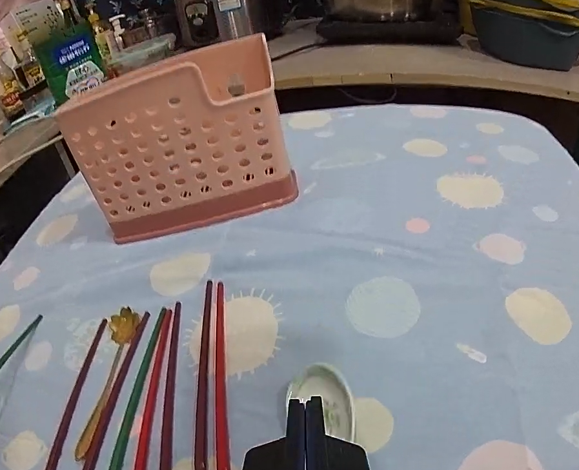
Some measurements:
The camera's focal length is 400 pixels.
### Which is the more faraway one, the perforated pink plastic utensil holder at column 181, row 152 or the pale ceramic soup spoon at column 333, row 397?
perforated pink plastic utensil holder

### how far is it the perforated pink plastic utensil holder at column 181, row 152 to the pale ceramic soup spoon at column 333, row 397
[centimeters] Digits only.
22.7

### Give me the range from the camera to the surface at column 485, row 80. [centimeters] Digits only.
51.9

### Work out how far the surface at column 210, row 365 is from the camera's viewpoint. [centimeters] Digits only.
23.6

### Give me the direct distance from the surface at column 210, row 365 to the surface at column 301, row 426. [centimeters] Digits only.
15.2

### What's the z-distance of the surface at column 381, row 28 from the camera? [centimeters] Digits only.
68.6

